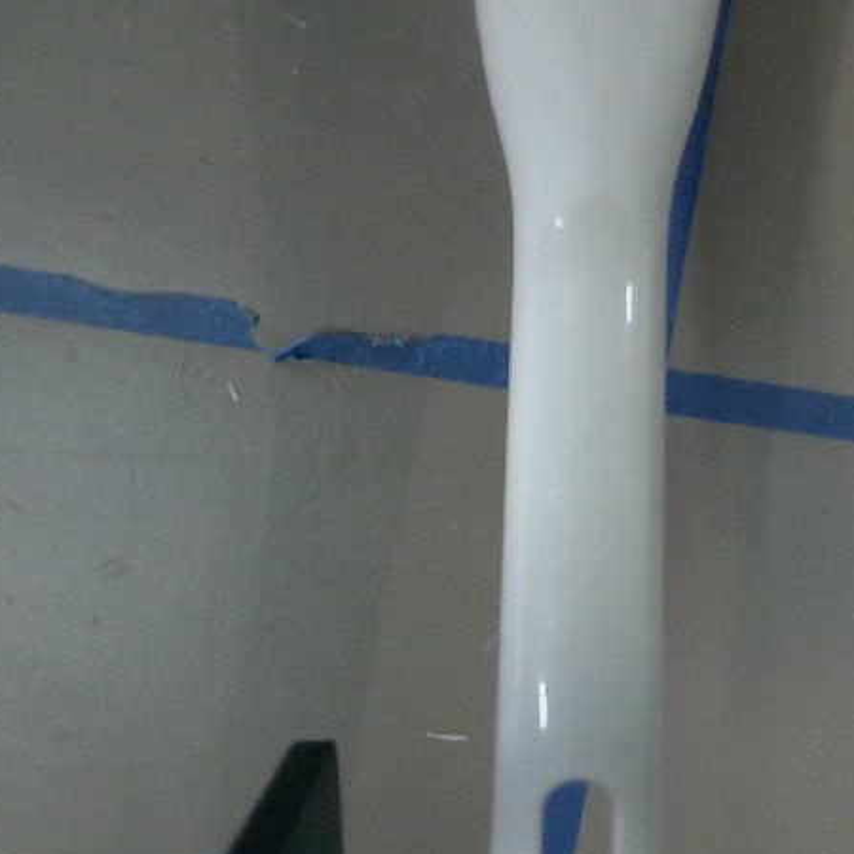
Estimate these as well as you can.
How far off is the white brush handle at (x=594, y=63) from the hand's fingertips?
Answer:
11.8 cm.
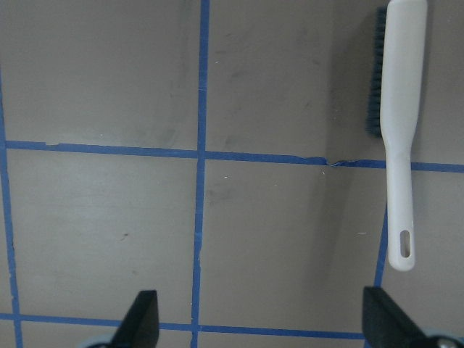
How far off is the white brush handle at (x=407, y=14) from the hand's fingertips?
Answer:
31.2 cm.
